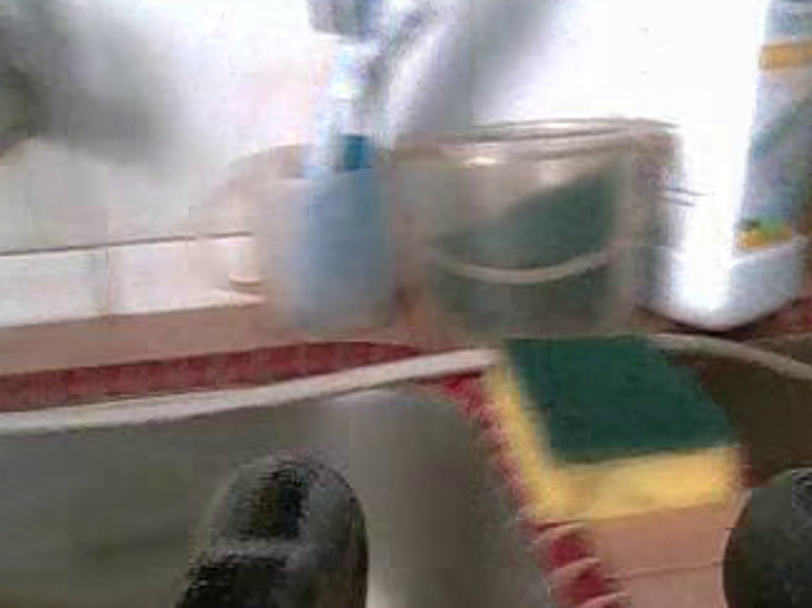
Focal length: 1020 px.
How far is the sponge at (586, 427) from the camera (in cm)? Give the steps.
Actual size ≈ 8.0 cm
Edge pixels: (503, 432), (724, 421)
Size in pixels = √((724 − 503)² + (432 − 421)²) = 221 px
Distance = focal length × actual size ÷ size in pixels = 1020 × 8.0 ÷ 221 = 36.9 cm
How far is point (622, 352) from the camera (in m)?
0.404
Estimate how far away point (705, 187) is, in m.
0.457
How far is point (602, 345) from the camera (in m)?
0.408
